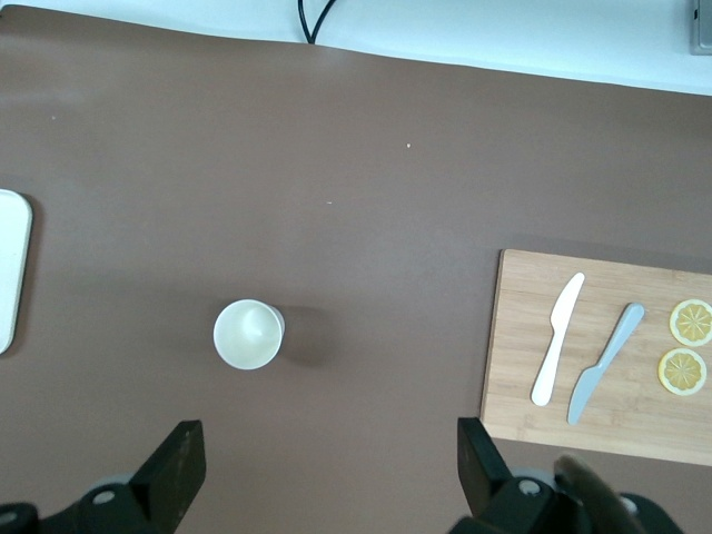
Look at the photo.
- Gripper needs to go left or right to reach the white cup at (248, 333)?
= left
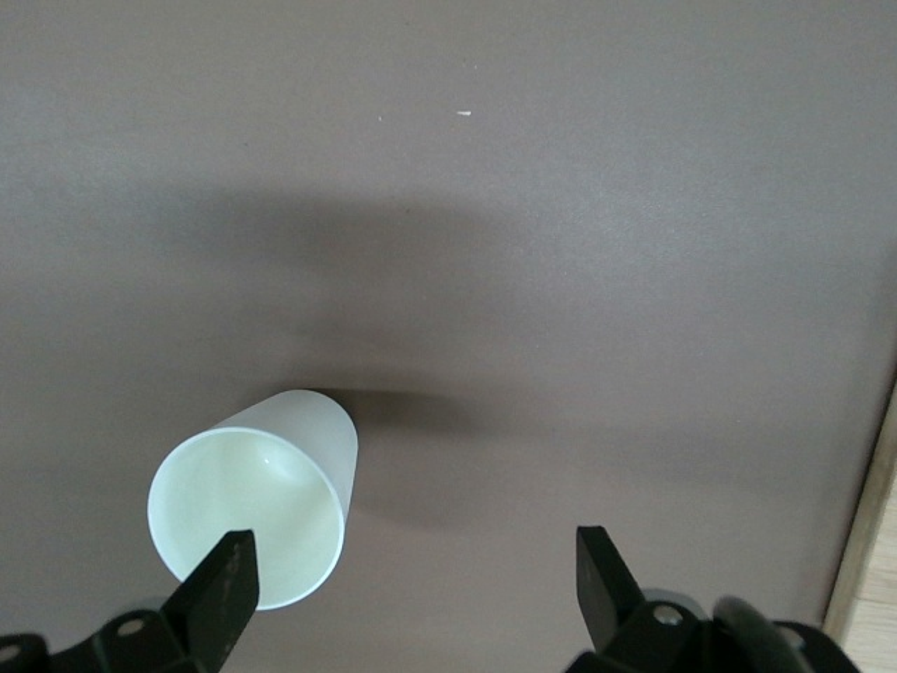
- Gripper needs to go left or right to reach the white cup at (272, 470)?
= left
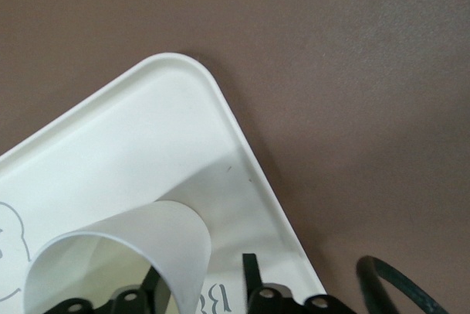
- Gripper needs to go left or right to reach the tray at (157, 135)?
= left
